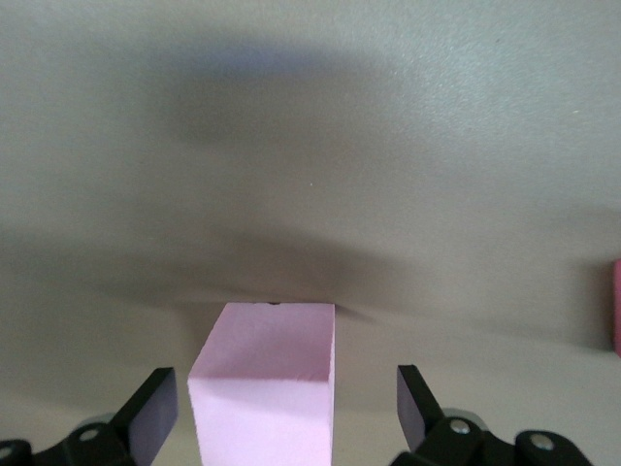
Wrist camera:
Q: Estimate the camera's range to the pink block at pixel [264, 383].
A: 15.3 cm
Q: What's the depth of the point at [562, 115] in this frame?
A: 16.3 cm
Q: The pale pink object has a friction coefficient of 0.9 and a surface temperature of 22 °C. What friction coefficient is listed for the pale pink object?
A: The listed friction coefficient is 0.9.
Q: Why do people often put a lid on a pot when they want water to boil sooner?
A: A lid traps heat and steam, so the water warms up faster.
Q: Calculate the distance from the pink block at pixel [264, 383] to the point at [562, 115].
A: 17.2 cm
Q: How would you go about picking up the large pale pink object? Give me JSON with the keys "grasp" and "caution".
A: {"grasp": "close evenly on two opposite flat sides", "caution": "line up with the sides first so it does not twist or get pushed away"}
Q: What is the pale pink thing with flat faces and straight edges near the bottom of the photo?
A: It looks like a plain pale pink block.
Q: How far off is the point at [393, 226] from whoever took this picture?
A: 18.9 cm
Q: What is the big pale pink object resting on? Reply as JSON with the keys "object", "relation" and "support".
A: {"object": "pale pink object", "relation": "on", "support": "plain light-coloured surface"}
